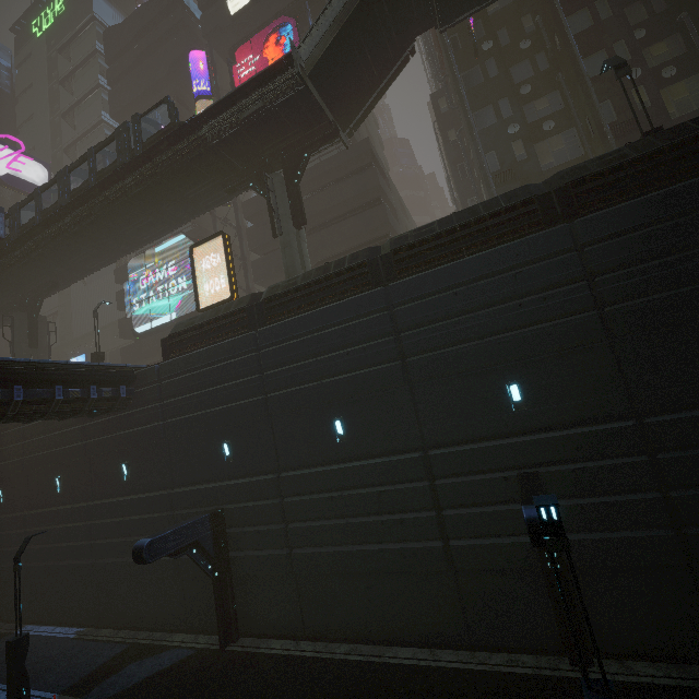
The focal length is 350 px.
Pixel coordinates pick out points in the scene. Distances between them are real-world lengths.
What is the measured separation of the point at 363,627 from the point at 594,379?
36.6 ft

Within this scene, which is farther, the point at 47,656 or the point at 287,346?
the point at 47,656

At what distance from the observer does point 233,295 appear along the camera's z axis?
57.8 feet

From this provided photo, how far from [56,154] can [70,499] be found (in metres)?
56.6

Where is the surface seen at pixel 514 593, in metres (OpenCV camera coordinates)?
(4.93, 7.27, 10.41)

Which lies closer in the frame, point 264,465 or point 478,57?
point 264,465

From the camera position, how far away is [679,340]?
9.41 meters

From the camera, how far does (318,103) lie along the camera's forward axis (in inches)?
680

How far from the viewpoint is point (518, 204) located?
456 inches

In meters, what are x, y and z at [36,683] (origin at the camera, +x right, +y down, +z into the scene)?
(-12.19, 13.00, 13.62)

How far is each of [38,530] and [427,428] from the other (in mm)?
22923

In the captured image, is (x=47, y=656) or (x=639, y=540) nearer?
(x=639, y=540)

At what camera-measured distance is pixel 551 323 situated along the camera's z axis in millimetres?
10500

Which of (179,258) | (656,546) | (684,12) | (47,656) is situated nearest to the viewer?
(656,546)

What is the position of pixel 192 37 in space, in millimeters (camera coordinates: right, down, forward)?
(-16844, -33513, 37562)

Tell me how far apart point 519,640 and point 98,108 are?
70.5m

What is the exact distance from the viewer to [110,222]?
76.4 feet

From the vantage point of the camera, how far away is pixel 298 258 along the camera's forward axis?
18781 millimetres

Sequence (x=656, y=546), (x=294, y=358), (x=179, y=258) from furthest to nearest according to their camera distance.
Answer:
(x=179, y=258)
(x=294, y=358)
(x=656, y=546)

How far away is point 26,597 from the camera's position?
65.5 feet

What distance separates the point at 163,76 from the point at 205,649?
4779 centimetres

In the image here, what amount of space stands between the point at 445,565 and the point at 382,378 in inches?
245

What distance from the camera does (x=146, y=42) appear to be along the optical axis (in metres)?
37.8
